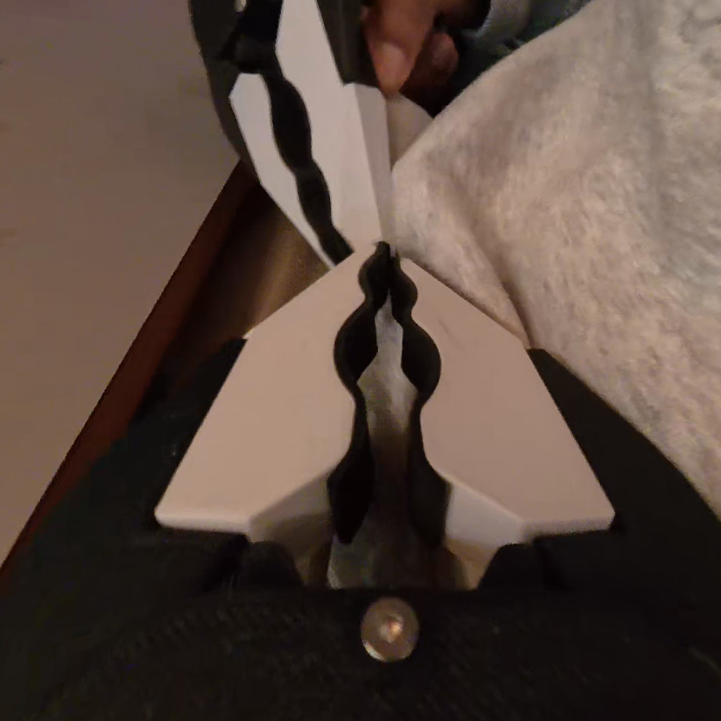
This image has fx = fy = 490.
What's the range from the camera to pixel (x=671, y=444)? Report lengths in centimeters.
8.5
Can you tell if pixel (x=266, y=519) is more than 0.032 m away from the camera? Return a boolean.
true
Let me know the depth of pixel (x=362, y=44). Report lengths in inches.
5.4
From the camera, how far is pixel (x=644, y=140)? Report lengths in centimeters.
10.1
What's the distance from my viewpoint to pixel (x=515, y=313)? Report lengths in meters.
0.118
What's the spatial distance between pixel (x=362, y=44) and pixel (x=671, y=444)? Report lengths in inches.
5.3
